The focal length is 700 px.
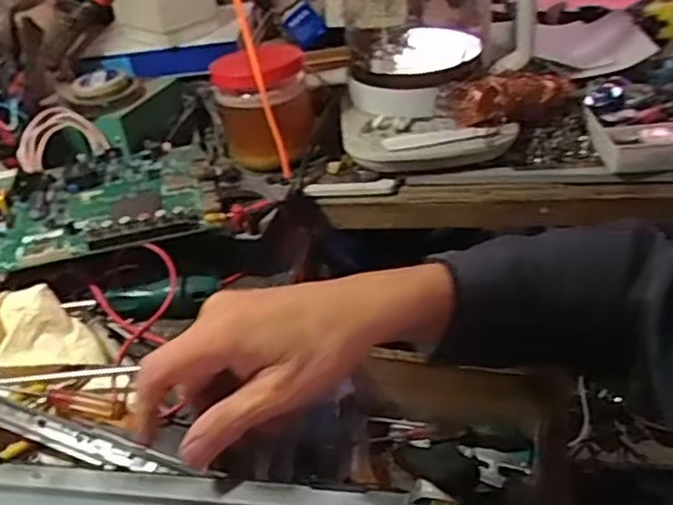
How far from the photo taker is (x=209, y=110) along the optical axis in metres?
0.79

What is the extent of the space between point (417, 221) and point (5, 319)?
364 mm

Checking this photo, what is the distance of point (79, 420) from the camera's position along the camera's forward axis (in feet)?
1.55

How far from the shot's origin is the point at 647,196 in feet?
2.00

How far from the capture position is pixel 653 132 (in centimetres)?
62.3

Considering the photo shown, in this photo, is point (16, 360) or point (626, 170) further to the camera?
point (626, 170)

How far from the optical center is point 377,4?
0.84 metres

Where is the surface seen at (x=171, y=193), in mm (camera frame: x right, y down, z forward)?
(-145, -52, 616)

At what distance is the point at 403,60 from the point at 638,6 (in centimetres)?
29.2

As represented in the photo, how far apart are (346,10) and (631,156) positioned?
39.1 cm

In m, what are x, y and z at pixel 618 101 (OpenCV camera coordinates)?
(0.273, -0.146, 0.678)

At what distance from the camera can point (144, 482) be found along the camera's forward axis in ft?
1.30

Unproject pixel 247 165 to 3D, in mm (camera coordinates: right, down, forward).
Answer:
(-92, -90, 727)

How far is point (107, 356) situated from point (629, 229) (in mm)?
382

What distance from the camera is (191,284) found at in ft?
1.85

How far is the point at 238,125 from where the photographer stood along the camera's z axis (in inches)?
27.86

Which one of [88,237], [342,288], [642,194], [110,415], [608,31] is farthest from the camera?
[608,31]

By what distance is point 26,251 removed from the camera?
1.823ft

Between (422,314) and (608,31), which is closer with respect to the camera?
(422,314)

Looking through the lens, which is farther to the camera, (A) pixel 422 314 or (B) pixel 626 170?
(B) pixel 626 170

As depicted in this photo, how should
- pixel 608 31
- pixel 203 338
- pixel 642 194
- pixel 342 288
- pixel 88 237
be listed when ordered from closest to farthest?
pixel 203 338, pixel 342 288, pixel 88 237, pixel 642 194, pixel 608 31

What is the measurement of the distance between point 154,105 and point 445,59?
0.31 meters
